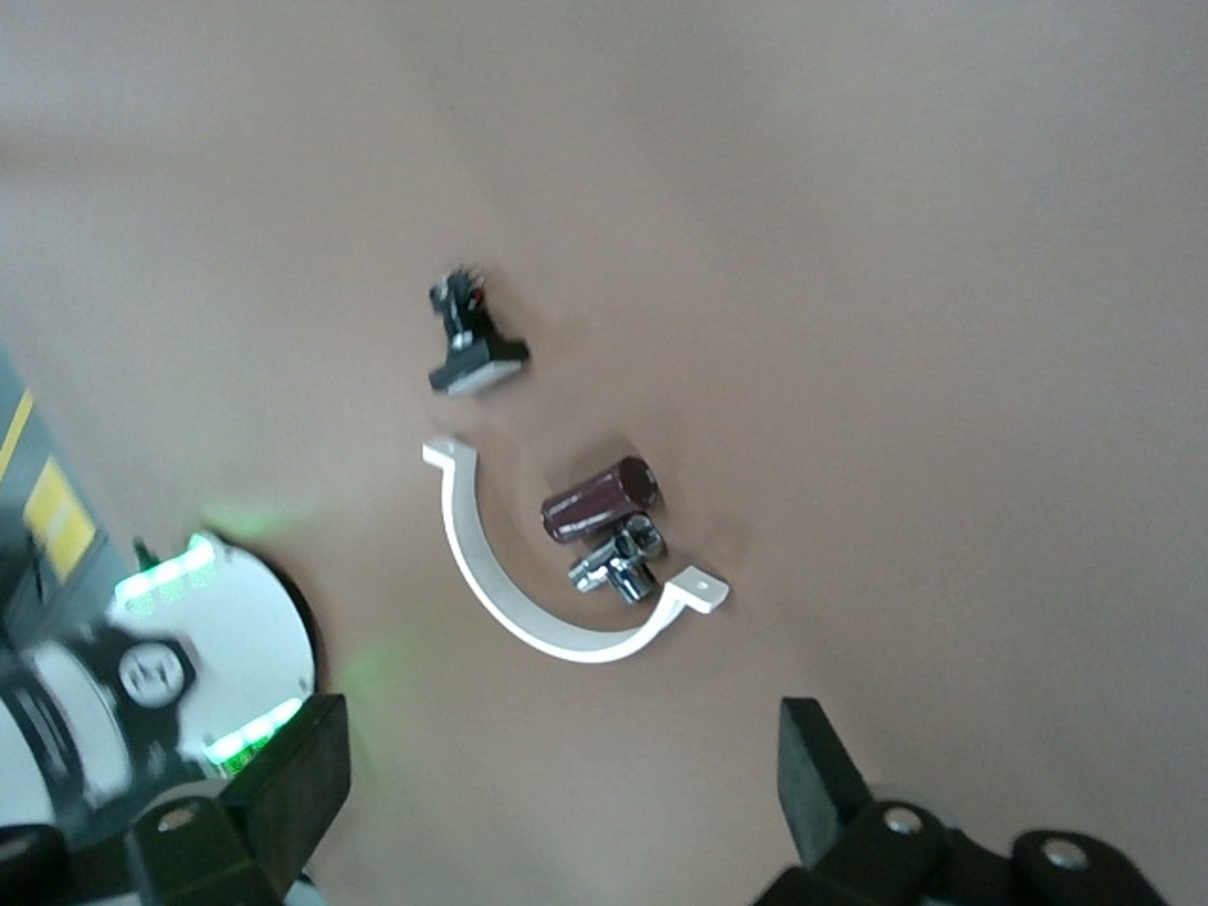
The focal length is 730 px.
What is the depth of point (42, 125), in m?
0.592
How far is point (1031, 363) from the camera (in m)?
0.286
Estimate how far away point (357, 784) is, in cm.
63.3
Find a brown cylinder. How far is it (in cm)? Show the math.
Location: (601, 503)
Edge pixels: (547, 531), (654, 474)
Span in pixels = √((654 - 547)² + (531 - 474)²) = 121 px
Actual span ≈ 6.6 cm
Depth = focal length × actual span / span in pixels = 730 × 6.6 / 121 = 39.8 cm
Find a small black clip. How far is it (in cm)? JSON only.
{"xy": [472, 350], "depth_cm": 39.2}
